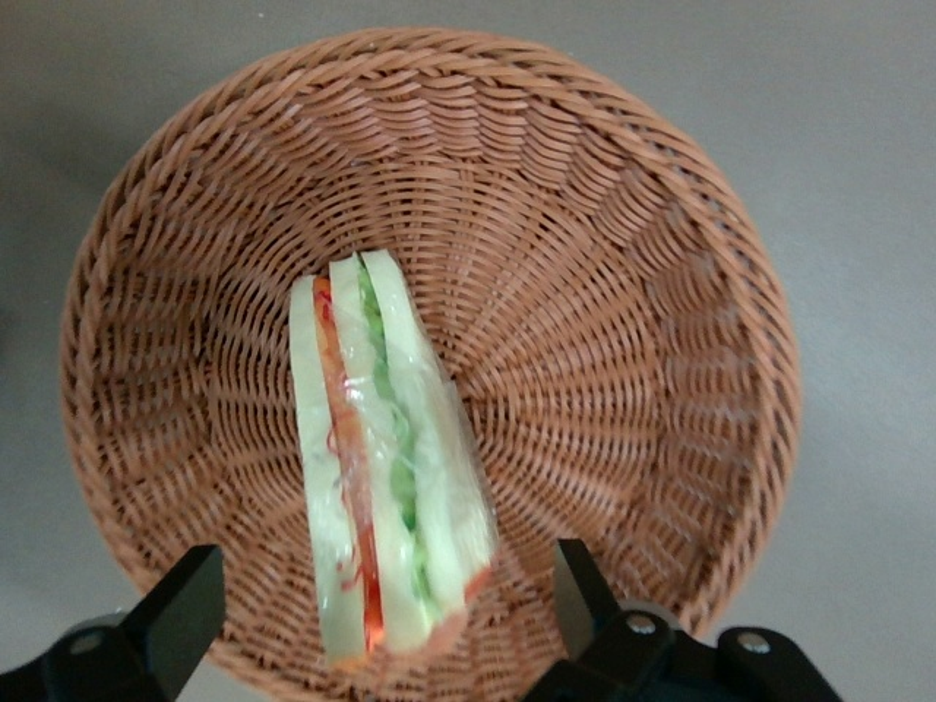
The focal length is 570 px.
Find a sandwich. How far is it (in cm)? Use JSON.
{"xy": [382, 484], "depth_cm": 17.9}
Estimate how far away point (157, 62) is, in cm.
25.3
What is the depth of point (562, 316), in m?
0.250
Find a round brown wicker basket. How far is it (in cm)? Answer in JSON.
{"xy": [613, 291], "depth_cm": 24.8}
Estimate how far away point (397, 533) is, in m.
0.173
